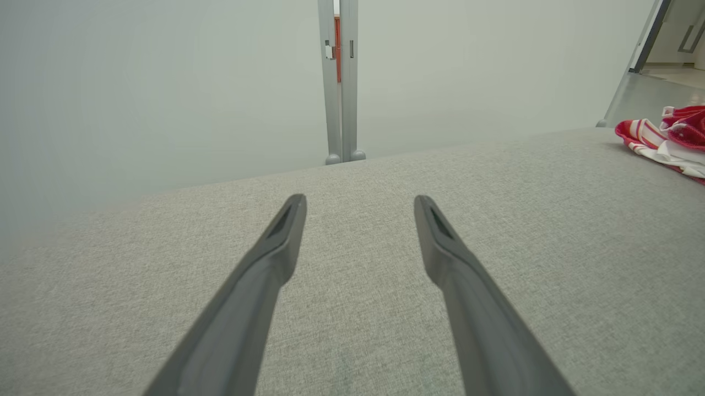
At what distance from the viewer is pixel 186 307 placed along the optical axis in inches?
7.49

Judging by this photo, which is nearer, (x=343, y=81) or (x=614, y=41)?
(x=343, y=81)

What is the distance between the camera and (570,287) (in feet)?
0.652

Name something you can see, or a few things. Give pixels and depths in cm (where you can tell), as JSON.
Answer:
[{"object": "grey metal post", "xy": [347, 82], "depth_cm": 61.6}, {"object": "garment", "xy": [669, 139]}]

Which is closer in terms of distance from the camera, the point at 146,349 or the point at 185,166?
the point at 146,349

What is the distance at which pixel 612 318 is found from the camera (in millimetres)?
178

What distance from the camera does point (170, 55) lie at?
489mm

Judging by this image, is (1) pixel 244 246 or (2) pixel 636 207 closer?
(1) pixel 244 246

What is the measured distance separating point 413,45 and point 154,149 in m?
0.617

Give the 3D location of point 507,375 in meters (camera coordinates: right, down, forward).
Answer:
(0.029, 0.035, 0.049)

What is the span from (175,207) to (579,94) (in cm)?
113.4

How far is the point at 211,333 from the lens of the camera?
55mm

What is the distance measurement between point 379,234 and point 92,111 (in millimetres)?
611

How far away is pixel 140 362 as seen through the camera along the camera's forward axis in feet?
0.522

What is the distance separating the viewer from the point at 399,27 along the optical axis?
22.95 inches

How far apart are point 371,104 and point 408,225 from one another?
0.469m

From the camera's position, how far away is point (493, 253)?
22.7 cm

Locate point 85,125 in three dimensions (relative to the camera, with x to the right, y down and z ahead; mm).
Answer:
(-523, -128, 501)
